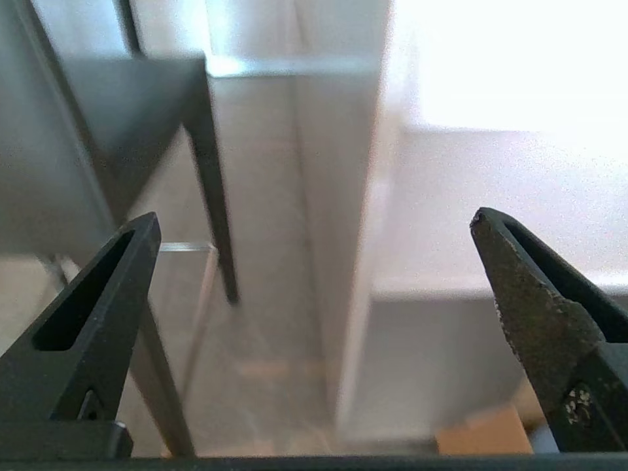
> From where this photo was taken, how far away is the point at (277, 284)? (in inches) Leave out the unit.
39.7
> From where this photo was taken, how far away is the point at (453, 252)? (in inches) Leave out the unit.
17.5
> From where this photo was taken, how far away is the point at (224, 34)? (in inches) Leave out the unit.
74.2
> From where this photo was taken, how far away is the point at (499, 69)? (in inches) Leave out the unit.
23.8
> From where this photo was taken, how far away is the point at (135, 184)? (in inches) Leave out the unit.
14.7
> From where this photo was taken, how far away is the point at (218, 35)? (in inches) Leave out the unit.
74.3
